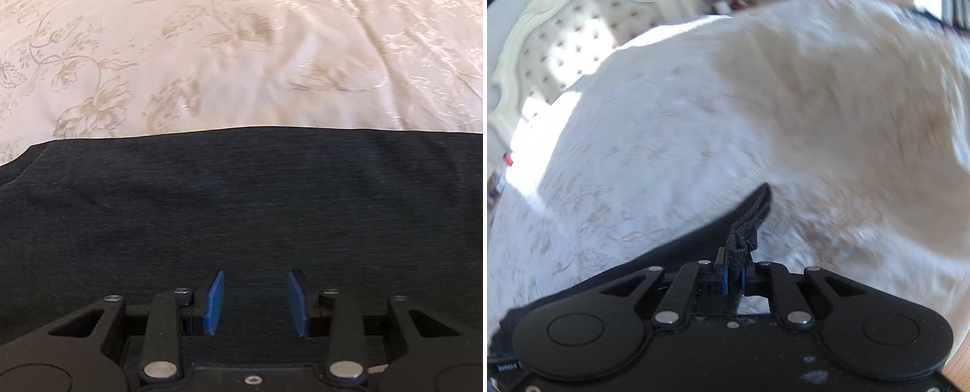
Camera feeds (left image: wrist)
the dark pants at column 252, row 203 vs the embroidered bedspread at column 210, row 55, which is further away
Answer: The embroidered bedspread is further away.
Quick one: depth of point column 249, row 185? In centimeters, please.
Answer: Its depth is about 21.1 cm.
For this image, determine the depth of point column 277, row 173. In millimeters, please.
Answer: 212 mm from the camera.
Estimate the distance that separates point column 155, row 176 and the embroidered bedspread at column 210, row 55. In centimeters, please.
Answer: Roughly 12.8 cm in a straight line.
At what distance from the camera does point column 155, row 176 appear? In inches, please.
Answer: Somewhere near 8.6 in.
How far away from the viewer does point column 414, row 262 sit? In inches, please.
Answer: Close to 6.8 in.
